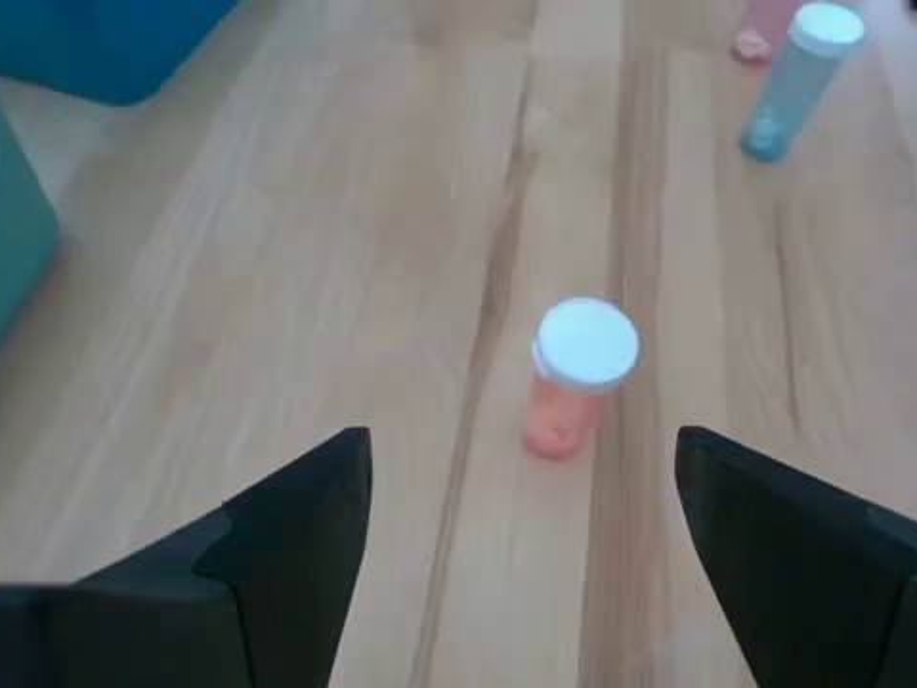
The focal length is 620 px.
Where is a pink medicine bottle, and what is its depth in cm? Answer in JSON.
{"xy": [587, 343], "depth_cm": 16.2}
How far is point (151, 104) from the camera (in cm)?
29.0
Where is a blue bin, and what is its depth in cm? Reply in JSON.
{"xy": [98, 48], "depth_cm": 26.1}
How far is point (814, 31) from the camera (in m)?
0.236
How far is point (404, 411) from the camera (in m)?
0.217
